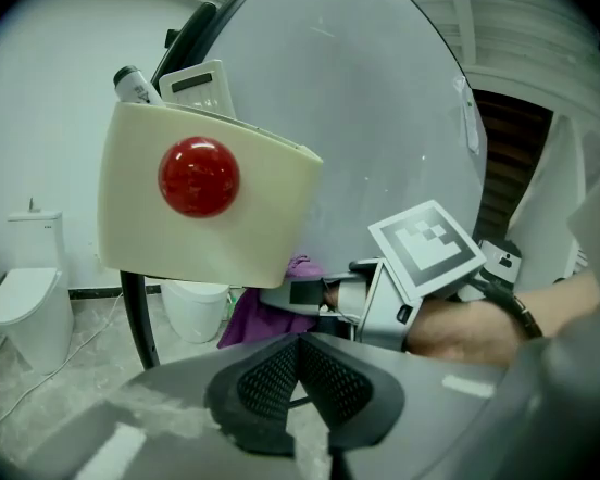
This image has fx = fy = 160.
What's the distance from my viewpoint to pixel (316, 308)? A rough figure will do.
13 cm
Which has the larger distance to the camera, pixel (172, 300) or pixel (360, 306)?
Pixel (172, 300)
Depth estimate for pixel (223, 298), please. A rough figure will do.
81 cm
pixel (176, 314) further than 140 cm from cam
Return a boolean.
False
How far does pixel (332, 305) lie from the point of view of this shot? A rough figure will do.
12 cm
